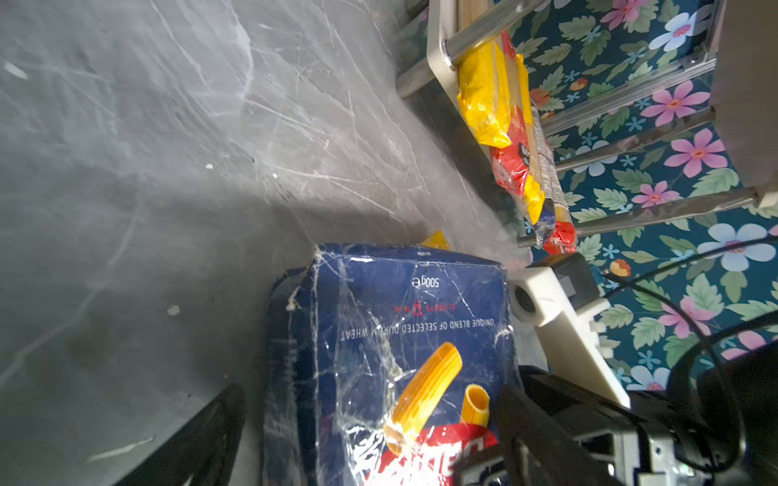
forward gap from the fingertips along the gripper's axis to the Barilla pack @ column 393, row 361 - 13 mm
